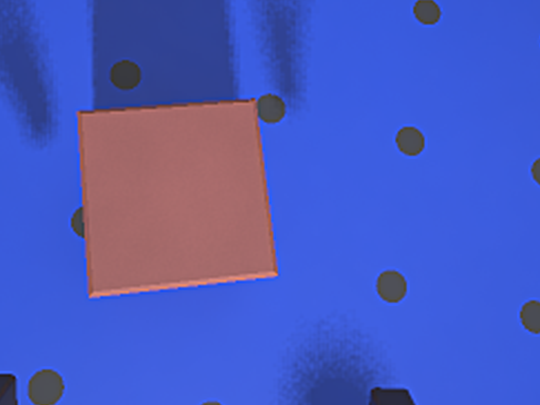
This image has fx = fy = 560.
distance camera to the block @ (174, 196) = 0.149 meters
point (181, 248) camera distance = 0.148 meters
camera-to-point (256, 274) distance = 0.151 meters
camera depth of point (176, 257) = 0.147 meters
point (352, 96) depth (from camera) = 0.218 meters
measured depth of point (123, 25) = 0.204 meters
